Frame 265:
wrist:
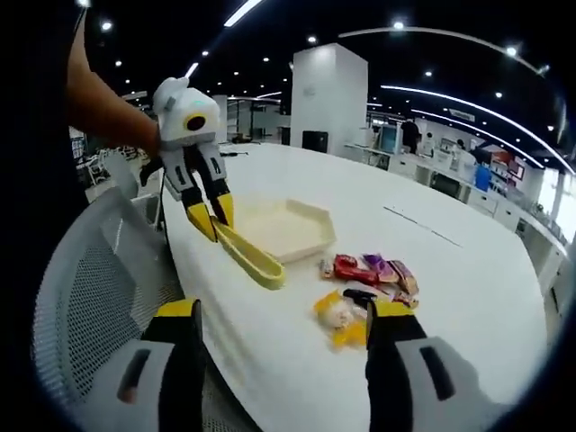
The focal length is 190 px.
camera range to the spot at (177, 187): 19.4 cm
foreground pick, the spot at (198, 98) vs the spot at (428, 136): the spot at (198, 98)
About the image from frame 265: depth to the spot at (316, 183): 71.7 cm
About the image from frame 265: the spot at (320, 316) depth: 22.1 cm
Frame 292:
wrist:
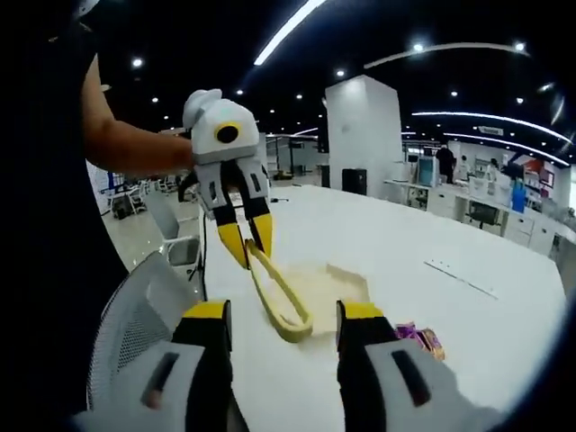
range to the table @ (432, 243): 55.4 cm
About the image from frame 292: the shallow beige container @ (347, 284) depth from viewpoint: 40.6 cm
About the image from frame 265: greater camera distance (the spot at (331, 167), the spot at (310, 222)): the spot at (331, 167)
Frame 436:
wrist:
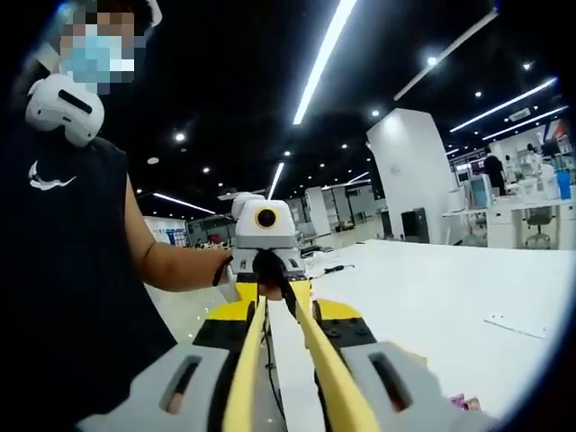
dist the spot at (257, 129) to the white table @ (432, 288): 322.7 cm
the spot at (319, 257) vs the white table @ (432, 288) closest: the white table @ (432, 288)
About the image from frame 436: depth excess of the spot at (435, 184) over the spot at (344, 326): 215.7 cm
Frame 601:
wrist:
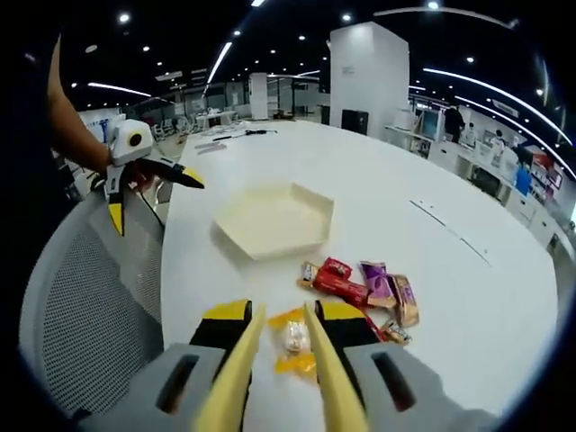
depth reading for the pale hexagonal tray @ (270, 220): 35.4 cm
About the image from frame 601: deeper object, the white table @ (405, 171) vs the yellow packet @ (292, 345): the white table
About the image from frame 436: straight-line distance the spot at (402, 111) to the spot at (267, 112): 222.6 cm
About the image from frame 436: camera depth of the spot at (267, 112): 259.1 cm
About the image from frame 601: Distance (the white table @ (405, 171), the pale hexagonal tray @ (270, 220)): 58.4 cm
